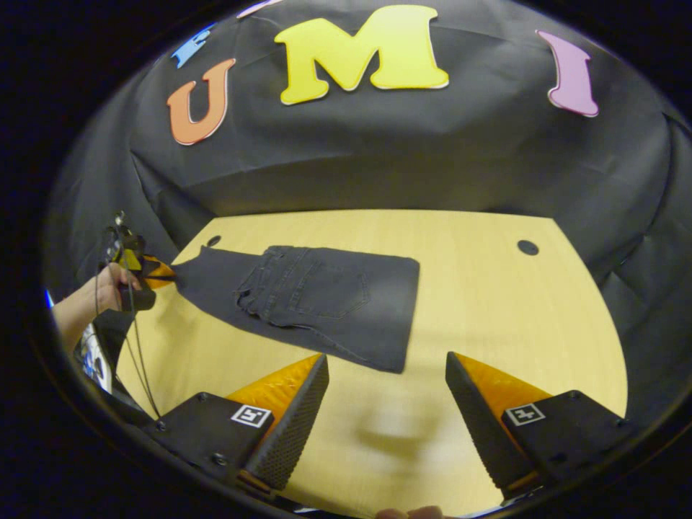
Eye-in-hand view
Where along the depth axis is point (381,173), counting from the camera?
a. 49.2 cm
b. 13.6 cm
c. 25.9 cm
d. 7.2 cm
a

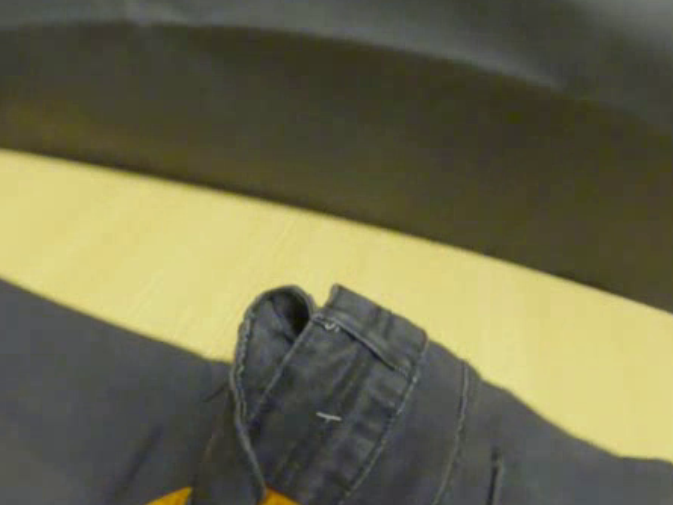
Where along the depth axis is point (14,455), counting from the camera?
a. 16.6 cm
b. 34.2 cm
a

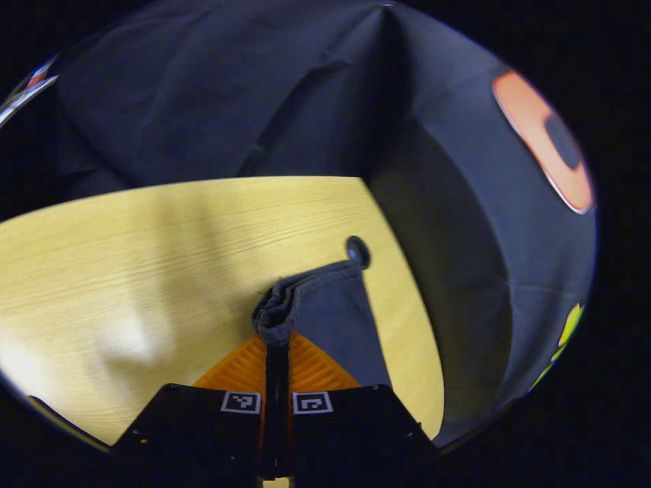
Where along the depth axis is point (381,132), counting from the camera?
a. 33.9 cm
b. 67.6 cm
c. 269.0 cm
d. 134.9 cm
a

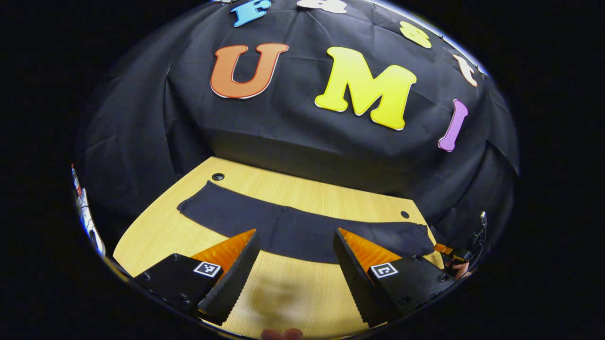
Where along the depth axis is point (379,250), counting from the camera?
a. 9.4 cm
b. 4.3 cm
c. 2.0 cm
a

